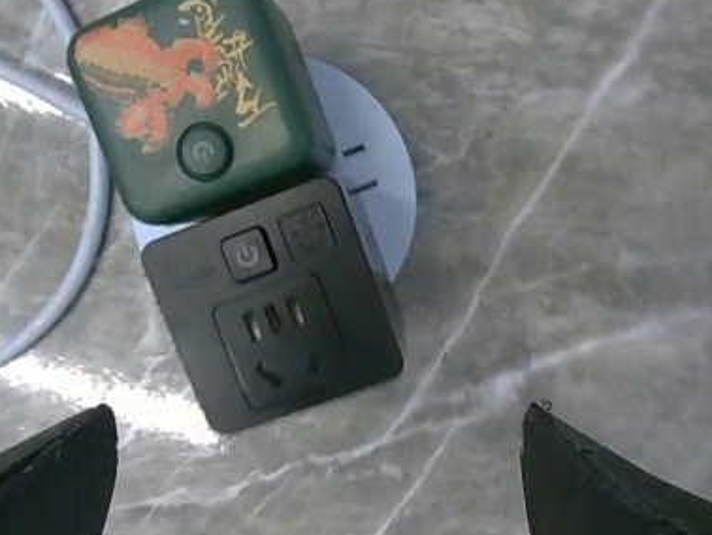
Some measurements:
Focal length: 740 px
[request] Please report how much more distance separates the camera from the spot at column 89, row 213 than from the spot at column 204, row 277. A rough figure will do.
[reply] 87 mm
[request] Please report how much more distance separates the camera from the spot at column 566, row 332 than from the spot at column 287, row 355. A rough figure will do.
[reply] 81 mm
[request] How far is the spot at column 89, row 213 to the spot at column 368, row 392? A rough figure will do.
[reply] 130 mm
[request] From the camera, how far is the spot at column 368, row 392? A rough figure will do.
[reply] 291 mm
